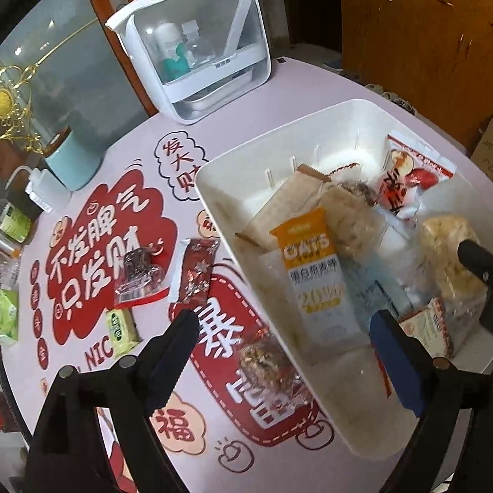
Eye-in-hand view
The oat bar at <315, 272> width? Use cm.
~4.4 cm
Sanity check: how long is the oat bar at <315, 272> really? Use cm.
~12.5 cm
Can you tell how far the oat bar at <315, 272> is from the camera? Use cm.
~19.9 cm
